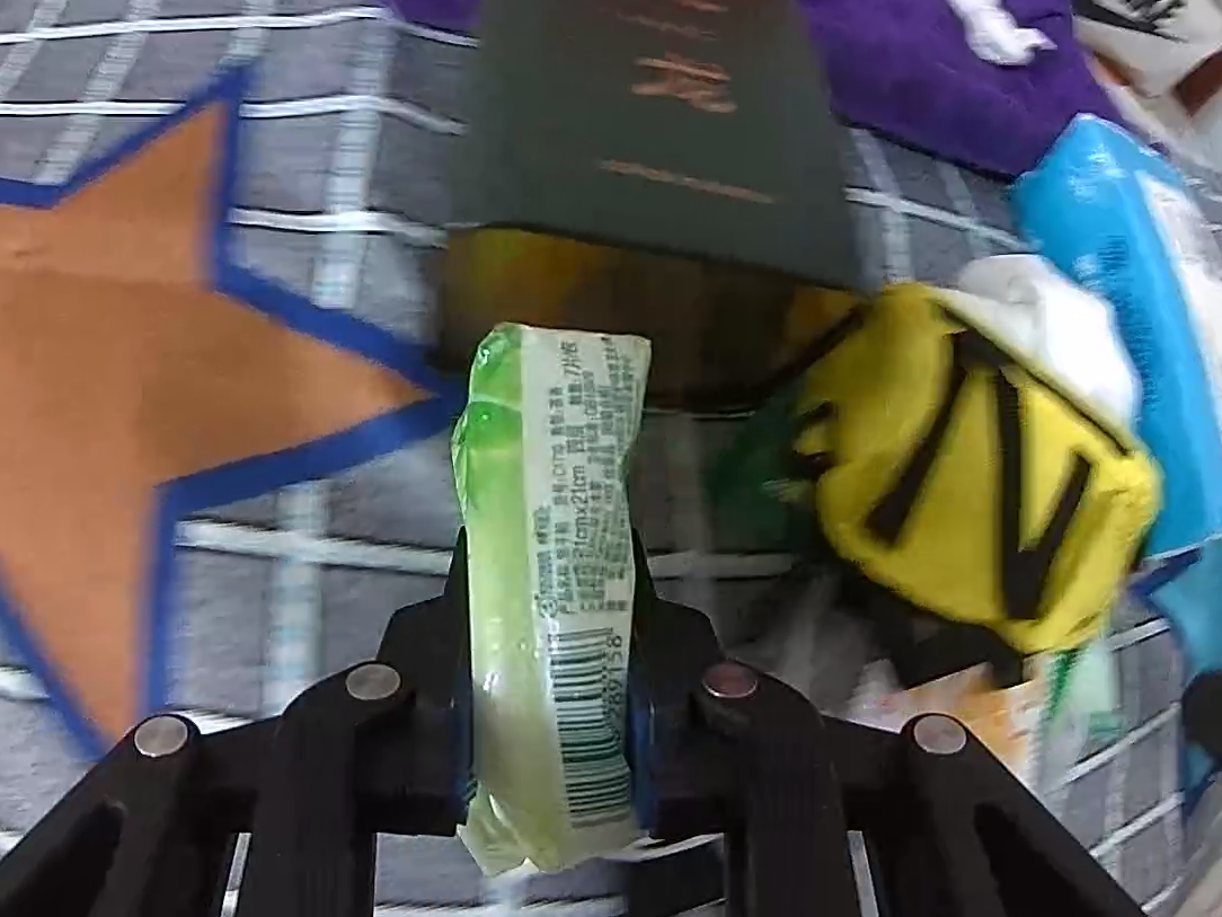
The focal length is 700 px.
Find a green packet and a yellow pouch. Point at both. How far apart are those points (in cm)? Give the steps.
Green packet: pixel (547, 432), depth ≈ 8.8 cm
Yellow pouch: pixel (973, 487), depth ≈ 13.6 cm
Offset across the image ≈ 10.0 cm
Depth offset = 13.6 − 8.8 = 4.8 cm
Total distance = √(offset across the image² + depth offset²) = √(10.0² + 4.8²) = 11.1 cm
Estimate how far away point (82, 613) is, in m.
0.11
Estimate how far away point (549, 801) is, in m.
0.07
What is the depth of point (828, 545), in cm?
14.3
